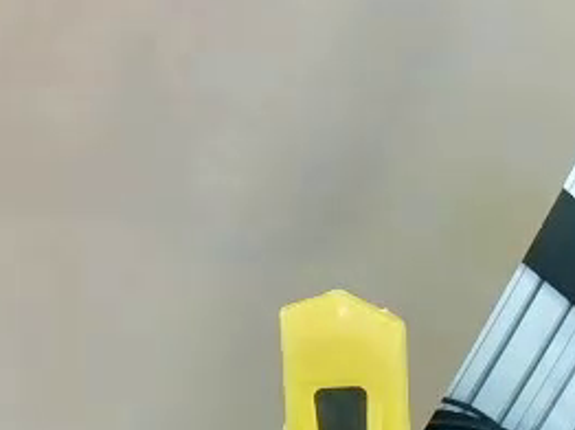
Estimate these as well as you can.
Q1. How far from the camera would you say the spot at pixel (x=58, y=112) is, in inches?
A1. 15.9 in

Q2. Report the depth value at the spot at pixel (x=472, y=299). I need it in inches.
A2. 16.3 in

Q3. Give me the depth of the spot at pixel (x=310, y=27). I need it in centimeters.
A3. 39.7 cm

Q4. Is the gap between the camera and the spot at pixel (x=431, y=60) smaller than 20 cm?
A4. nope

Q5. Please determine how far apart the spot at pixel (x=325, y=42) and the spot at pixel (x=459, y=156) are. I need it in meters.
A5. 0.090 m

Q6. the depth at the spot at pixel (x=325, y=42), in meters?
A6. 0.398 m

